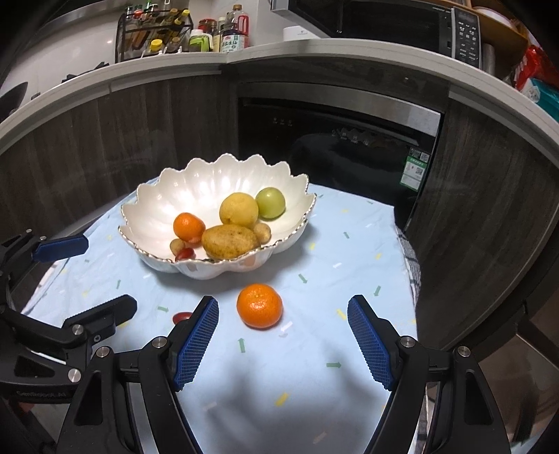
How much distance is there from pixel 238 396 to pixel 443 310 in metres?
0.554

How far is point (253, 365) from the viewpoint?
0.173 metres

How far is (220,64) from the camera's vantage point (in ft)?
1.615

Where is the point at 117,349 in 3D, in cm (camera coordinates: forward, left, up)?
(15.9, 17.9, -11.8)

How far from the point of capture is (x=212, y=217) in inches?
13.37

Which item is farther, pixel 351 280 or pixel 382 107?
pixel 382 107

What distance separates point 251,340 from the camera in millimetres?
194

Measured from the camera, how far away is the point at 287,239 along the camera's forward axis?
0.742 feet

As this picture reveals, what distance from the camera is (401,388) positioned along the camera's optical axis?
0.161 ft

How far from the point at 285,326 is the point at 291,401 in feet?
0.261

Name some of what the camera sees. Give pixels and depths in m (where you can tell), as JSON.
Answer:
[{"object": "white scalloped bowl", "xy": [209, 182], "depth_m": 0.378}, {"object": "red grape tomato", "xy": [182, 316]}, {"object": "microwave", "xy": [401, 24]}]

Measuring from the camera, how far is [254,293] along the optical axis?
200mm

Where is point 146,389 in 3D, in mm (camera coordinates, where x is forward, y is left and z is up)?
(47, 45, -49)

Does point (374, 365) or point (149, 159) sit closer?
point (374, 365)

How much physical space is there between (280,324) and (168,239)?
8.02 inches

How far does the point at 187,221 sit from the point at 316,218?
0.205 meters

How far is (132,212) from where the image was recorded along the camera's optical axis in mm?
261

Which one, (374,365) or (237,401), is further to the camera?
(237,401)
